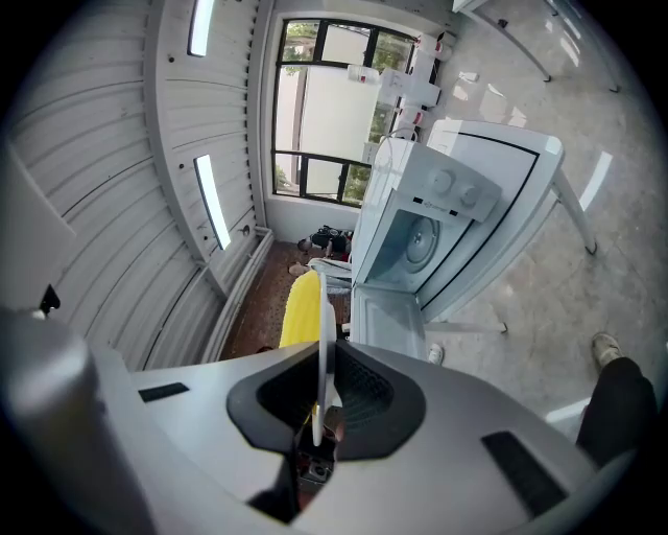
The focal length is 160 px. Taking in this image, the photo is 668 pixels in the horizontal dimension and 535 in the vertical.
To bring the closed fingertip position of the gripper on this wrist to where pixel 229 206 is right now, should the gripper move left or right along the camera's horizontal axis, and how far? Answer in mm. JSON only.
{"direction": "left", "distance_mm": 1807}

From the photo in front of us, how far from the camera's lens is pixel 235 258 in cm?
290.2

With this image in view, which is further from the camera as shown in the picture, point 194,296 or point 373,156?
point 373,156

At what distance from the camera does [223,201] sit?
2.173m

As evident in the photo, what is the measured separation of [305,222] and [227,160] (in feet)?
6.637

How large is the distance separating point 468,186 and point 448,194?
4.6 centimetres

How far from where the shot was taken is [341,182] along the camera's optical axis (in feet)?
10.461

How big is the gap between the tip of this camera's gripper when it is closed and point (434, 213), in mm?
374

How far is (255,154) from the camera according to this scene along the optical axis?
2435mm

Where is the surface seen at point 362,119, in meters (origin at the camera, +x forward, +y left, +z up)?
(2.243, -0.530, 2.671)

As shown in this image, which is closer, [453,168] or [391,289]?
[453,168]

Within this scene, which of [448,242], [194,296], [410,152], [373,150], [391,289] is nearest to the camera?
[410,152]

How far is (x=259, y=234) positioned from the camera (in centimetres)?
366.6

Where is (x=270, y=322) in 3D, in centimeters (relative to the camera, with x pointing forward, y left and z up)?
(263.3, 112.6, -101.3)

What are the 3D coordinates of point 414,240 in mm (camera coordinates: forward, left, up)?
(549, -304, 94)

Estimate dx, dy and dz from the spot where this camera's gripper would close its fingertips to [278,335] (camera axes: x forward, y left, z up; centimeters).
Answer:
(239.1, 94.5, -114.9)

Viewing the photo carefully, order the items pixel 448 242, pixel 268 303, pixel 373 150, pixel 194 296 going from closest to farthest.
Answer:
pixel 448 242, pixel 194 296, pixel 373 150, pixel 268 303

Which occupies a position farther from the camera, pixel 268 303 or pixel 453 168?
pixel 268 303

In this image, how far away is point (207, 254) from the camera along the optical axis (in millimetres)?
1797

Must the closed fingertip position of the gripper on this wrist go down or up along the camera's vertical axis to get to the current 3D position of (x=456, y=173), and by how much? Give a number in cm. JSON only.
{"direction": "up", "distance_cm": 22.4}

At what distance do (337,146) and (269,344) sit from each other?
12.538 feet

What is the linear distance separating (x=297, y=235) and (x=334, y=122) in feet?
8.495

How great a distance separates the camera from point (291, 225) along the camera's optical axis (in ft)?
11.958

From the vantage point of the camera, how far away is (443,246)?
40.7 centimetres

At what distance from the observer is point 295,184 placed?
3281 millimetres

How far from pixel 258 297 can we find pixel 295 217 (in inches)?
75.65

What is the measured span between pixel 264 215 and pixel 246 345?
2771 mm
